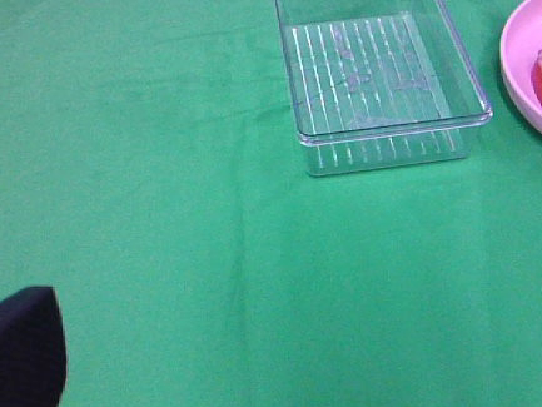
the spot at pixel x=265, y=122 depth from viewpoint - 47.8 centimetres
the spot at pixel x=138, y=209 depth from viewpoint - 44.0 centimetres
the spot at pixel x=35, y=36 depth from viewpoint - 55.6 centimetres
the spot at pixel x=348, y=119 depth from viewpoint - 47.4 centimetres
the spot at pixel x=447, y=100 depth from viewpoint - 47.4 centimetres
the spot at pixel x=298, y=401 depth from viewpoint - 35.7 centimetres
